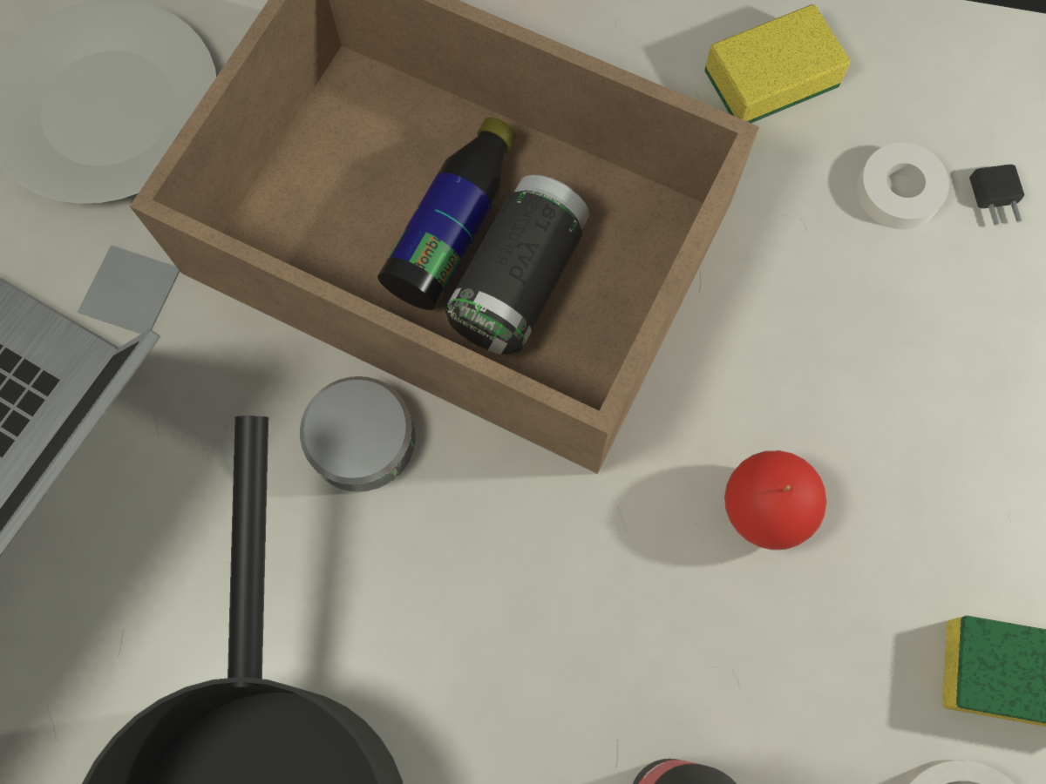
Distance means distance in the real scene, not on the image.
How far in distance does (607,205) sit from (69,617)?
0.532m

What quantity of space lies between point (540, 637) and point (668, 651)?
3.72 inches

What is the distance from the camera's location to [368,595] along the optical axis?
80.7 cm

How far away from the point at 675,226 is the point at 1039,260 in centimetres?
30.0

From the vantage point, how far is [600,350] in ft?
2.820

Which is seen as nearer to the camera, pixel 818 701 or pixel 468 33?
pixel 818 701

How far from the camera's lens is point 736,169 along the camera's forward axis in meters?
0.776

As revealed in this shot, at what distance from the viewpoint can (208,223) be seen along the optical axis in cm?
86.7

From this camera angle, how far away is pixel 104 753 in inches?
26.20

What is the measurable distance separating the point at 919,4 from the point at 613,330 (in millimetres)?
418

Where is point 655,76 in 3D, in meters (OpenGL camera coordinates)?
(0.115, 0.276, -0.938)

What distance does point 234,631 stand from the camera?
68.3cm

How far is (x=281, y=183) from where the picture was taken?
90.7 cm

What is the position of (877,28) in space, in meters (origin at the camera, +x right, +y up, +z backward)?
(0.314, 0.322, -0.950)

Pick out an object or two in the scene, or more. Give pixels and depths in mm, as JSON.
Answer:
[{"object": "jar", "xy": [518, 265], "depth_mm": 810}, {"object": "plug", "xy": [997, 189], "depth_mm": 883}]

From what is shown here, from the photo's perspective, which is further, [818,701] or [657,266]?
[657,266]

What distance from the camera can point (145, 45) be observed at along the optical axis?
0.944 m

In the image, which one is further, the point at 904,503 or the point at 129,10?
the point at 129,10
